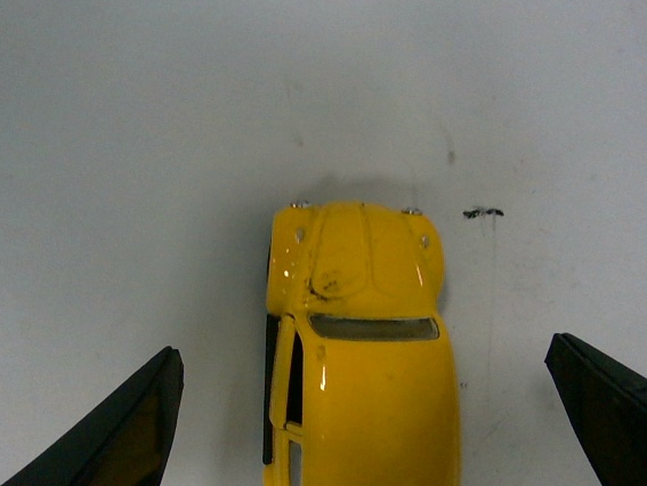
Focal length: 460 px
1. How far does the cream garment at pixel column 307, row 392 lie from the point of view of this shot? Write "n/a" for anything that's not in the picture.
n/a
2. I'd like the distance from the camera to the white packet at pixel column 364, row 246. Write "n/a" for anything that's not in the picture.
n/a
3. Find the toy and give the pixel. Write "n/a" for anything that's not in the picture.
column 361, row 358
